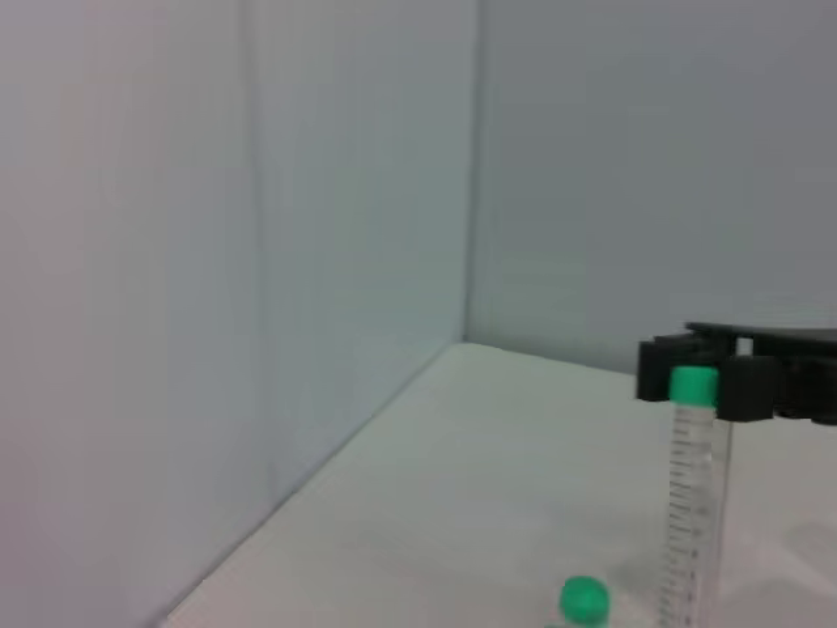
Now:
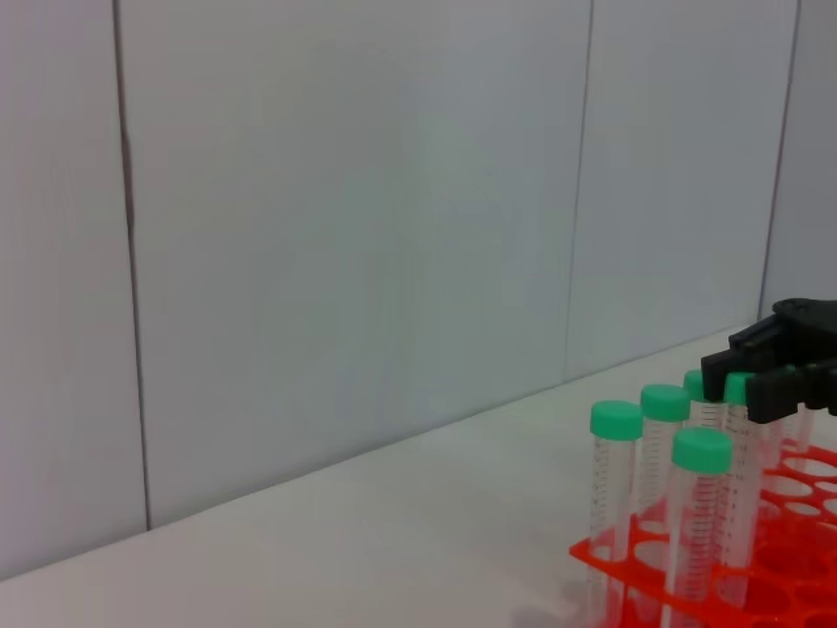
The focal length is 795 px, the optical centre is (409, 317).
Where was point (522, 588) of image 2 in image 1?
out of view
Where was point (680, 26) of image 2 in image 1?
[361, 50]
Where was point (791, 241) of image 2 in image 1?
[487, 255]
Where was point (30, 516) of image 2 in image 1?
out of view
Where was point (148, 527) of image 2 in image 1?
out of view
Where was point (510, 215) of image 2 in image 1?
[160, 365]
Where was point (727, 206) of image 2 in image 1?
[425, 238]
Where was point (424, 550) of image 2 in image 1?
out of view
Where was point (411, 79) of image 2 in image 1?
out of view
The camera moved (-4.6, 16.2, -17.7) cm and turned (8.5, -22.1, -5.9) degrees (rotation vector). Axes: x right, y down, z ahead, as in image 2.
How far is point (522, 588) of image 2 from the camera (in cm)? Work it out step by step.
In image 1: out of view, so can't triangulate
Estimated depth ≈ 40.8 cm
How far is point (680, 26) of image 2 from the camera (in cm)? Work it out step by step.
In image 1: (361, 50)
Lens distortion: small
Without the rotation = (361, 50) rotated by (-8.5, 22.1, 5.9) degrees = (696, 178)
Disparity in y = 178 − 26 = 152 px
Pixels from centre = 178 − 317 = -139 px
Depth = (focal length × move down − pixels from centre × move ahead) ÷ disparity = (795 × 16.2 − (-139) × (-17.7)) ÷ 152 = (12879 − 2460.3) ÷ 152 = 10418.7 ÷ 152 = 68.5 cm
